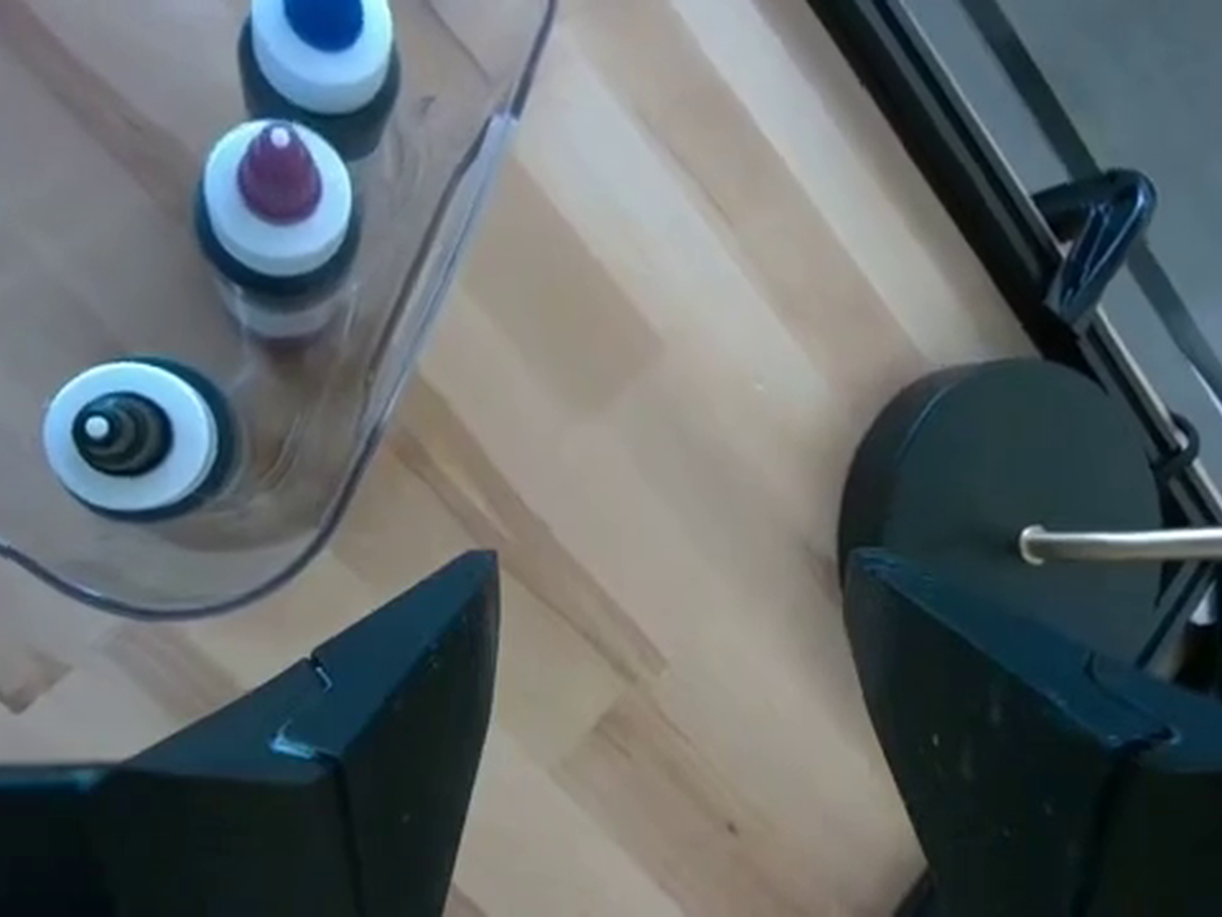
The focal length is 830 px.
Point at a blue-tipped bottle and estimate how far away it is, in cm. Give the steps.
Pixel: (316, 42)
Edges: (243, 80), (398, 80)
Size in pixels = 398 − 243 = 155 px
Physical size ≈ 3.2 cm
Distance from the camera = focal length × physical size / size in pixels = 830 × 3.2 / 155 = 17.1 cm
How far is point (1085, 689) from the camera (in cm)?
6.7
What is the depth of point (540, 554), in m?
0.28
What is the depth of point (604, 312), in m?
0.29
